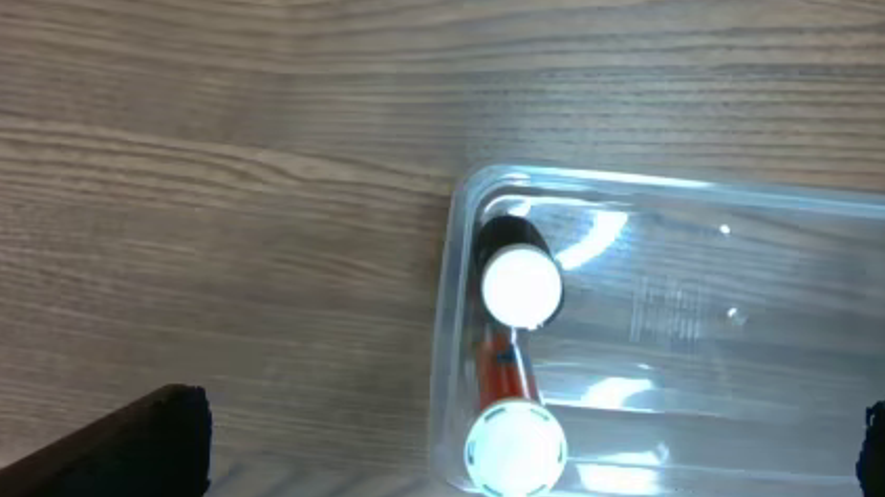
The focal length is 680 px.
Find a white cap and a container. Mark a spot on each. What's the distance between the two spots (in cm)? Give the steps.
White cap: pixel (514, 443), depth ≈ 17.9 cm
Container: pixel (774, 307), depth ≈ 37.9 cm
Difference in the image plane ≈ 13.9 cm
Depth difference = 37.9 - 17.9 = 20.0 cm
Total distance = √(difference in the image plane² + depth difference²) = √(13.9² + 20.0²) = 24.4 cm
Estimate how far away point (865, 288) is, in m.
0.384
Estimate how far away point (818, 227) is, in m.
0.382
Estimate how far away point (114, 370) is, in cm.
34.4
